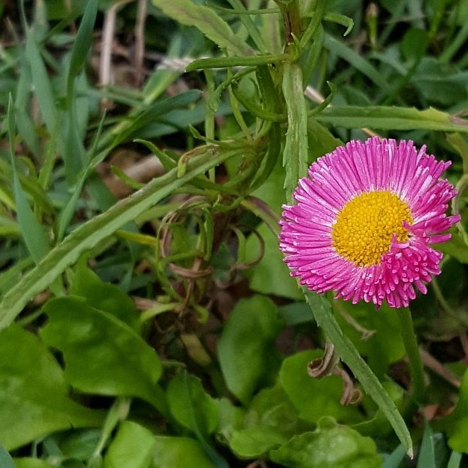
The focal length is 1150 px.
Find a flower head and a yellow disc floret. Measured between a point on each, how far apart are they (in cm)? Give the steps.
Flower head: at (369, 222), depth ≈ 16.9 cm
Yellow disc floret: at (370, 227), depth ≈ 16.9 cm
Gap across the image ≈ 0.1 cm
Depth gap = 16.9 − 16.9 = 0.0 cm
Distance = √(gap across the image² + depth gap²) = √(0.1² + 0.0²) = 0.1 cm
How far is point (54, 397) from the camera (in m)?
0.20
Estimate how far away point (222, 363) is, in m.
0.21
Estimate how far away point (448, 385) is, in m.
0.21
